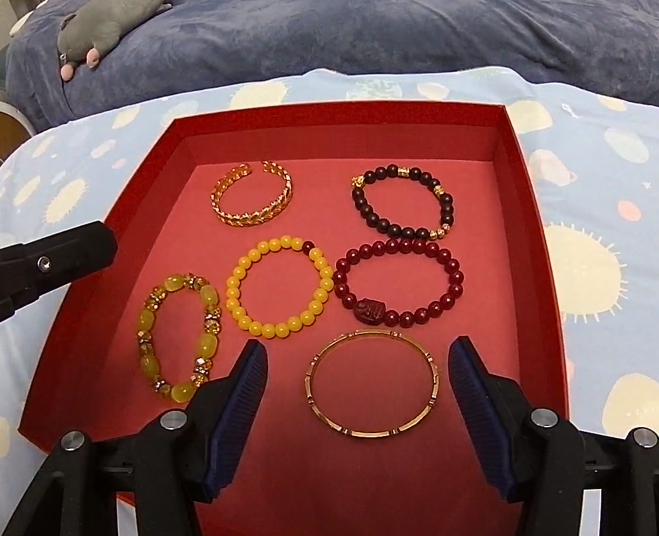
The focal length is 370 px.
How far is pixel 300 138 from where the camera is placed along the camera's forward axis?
248 mm

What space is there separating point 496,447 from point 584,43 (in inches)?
32.23

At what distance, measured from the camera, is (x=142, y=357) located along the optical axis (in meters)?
0.186

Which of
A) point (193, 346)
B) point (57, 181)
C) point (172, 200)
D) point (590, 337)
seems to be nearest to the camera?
point (590, 337)

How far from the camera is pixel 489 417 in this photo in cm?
7.9

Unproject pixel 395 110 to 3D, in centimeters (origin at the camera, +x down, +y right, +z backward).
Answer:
(-10.0, 4.1, -21.7)

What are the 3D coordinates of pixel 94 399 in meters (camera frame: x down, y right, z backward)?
(0.080, -0.144, -0.181)

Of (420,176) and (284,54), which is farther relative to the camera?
(284,54)

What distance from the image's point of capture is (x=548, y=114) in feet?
0.806

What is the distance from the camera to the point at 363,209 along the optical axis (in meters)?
0.219

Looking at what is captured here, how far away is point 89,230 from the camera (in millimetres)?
121

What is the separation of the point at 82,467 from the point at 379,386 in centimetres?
13.1

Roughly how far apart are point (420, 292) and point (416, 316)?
0.055 feet

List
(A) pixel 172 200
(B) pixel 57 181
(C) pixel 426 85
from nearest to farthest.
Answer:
(A) pixel 172 200 < (C) pixel 426 85 < (B) pixel 57 181

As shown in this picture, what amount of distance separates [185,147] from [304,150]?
0.098 m

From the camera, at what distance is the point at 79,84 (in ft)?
2.606

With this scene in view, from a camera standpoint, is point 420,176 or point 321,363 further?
point 420,176

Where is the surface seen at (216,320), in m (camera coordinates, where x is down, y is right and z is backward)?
(0.029, -0.063, -0.197)

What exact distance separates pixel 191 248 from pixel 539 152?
0.252 metres

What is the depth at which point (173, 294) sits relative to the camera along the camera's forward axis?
215 mm

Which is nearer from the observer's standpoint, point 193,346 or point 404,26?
point 193,346

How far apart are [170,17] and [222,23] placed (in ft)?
0.968

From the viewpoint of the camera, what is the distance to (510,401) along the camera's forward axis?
0.080 meters
